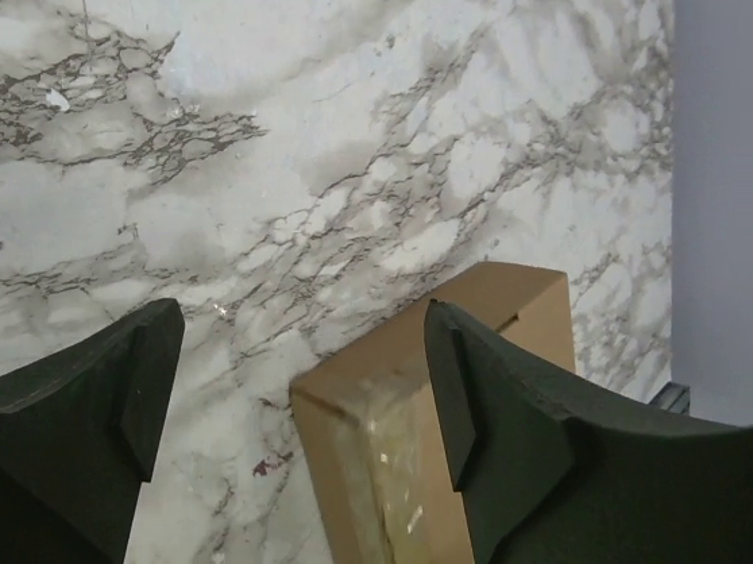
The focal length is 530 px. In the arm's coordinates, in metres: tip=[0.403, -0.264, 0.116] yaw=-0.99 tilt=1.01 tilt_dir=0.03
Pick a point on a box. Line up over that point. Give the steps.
Box: pixel (365, 405)
Going straight down, the gripper lands at: (157, 278)
Gap right in the picture ~ 0.076 m
Gap up in the picture ~ -0.059 m
Picture right, in the arm's axes = (cos(yaw), sin(yaw)) = (cos(-0.99), sin(-0.99)) = (0.549, -0.836)
Picture up, in the arm's axes = (-sin(yaw), cos(yaw)) = (0.836, 0.549)
Move = gap right * picture right + gap up * picture up = 0.076 * (0.549, -0.836) + (-0.059) * (0.836, 0.549) = (-0.008, -0.096) m
New position = tip + move = (0.403, -0.264) + (-0.008, -0.096) = (0.395, -0.360) m
Distance to move = sqrt((-0.008)**2 + (-0.096)**2) = 0.096 m
Lined up before moving (within 0.02 m)? 0.096 >= 0.02, so no
